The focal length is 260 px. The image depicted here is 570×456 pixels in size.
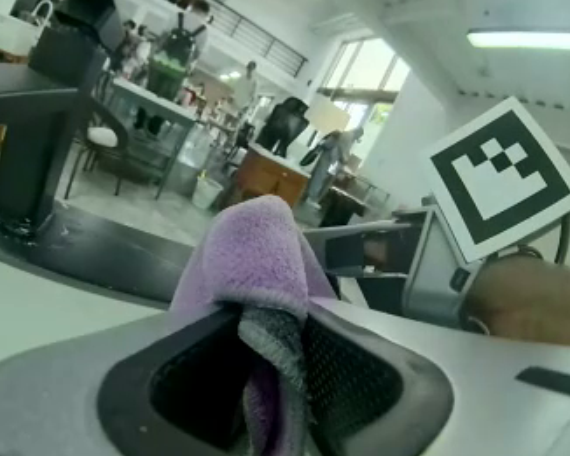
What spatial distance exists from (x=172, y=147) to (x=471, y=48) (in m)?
3.526

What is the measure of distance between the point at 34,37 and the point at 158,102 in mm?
1066

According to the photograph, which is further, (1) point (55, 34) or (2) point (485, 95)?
(2) point (485, 95)

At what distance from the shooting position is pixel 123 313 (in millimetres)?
182

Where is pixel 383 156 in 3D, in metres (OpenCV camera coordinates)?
(1.737, -1.196, 4.378)

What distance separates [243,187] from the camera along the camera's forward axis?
240.9cm

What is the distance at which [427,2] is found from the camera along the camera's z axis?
186.7cm

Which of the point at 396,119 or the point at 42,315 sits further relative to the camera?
the point at 396,119

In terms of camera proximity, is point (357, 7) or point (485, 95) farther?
point (485, 95)

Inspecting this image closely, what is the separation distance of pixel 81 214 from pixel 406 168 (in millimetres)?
4469

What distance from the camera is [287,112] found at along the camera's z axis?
8.904 ft

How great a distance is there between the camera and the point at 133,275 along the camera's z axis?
0.703 feet

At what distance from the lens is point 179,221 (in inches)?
79.70

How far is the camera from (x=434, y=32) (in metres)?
2.364

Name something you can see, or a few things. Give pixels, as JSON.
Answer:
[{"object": "purple cloth", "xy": [254, 264]}]

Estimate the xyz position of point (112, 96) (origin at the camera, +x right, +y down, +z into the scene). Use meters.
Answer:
(-1.344, -0.971, 1.633)

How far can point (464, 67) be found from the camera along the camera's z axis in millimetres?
2734

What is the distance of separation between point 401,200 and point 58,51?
14.420 feet
